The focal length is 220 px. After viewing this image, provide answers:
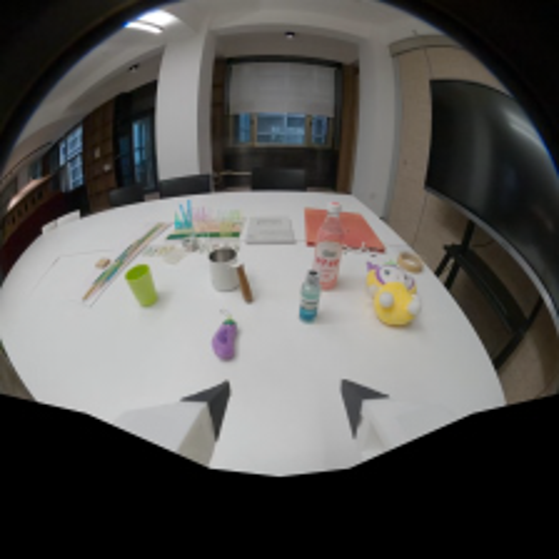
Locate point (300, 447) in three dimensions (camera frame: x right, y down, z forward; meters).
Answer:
(0.031, 0.248, 0.252)

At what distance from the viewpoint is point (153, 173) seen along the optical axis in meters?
4.25

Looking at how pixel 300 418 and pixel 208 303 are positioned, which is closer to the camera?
pixel 300 418

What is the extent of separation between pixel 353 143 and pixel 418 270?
4.14m

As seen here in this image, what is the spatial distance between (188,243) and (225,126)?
4658 millimetres

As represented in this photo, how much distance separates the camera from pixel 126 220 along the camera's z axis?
1.02 metres

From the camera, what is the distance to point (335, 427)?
278mm

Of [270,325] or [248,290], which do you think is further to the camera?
[248,290]

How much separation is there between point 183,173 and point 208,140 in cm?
65.4

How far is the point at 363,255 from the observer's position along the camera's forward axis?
0.70m

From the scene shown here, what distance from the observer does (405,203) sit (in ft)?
7.49

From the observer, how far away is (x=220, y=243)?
0.74m

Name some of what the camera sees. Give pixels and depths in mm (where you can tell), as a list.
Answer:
- white table [288, 363]: 381 mm
- metal cup [223, 268]: 499 mm
- taller clear bottle [328, 248]
- green cup [143, 283]: 443 mm
- small blue bottle [308, 295]: 420 mm
- purple toy [223, 338]: 396 mm

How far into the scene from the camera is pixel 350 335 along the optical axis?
1.426ft

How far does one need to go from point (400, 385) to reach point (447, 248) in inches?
48.71

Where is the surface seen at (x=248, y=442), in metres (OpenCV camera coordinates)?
(-0.047, 0.243, 0.257)

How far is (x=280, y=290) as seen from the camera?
550mm

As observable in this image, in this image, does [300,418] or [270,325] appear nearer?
[300,418]
